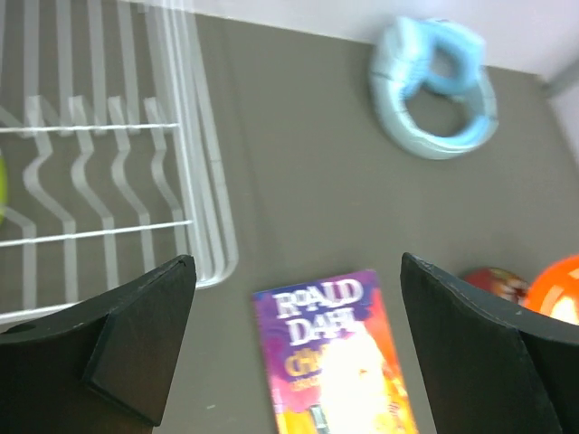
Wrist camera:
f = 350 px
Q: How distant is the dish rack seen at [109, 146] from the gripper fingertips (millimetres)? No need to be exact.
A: 302
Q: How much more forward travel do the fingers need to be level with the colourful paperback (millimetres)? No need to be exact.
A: 20
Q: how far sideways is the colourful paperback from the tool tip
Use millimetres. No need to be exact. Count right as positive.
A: 38
